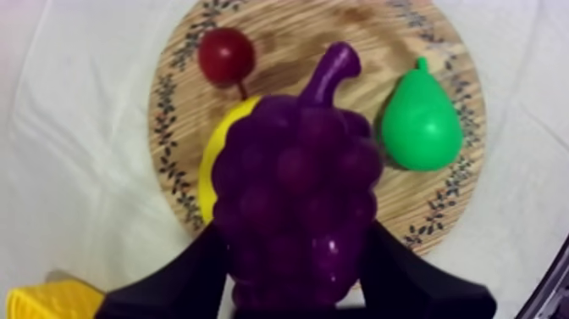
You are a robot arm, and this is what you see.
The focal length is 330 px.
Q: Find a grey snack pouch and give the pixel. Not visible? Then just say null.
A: null
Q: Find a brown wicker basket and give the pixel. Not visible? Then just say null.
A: null
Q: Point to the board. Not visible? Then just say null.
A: column 279, row 35
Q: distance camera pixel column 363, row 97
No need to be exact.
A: 288 mm.
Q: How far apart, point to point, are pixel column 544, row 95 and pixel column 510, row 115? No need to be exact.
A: 53 mm.
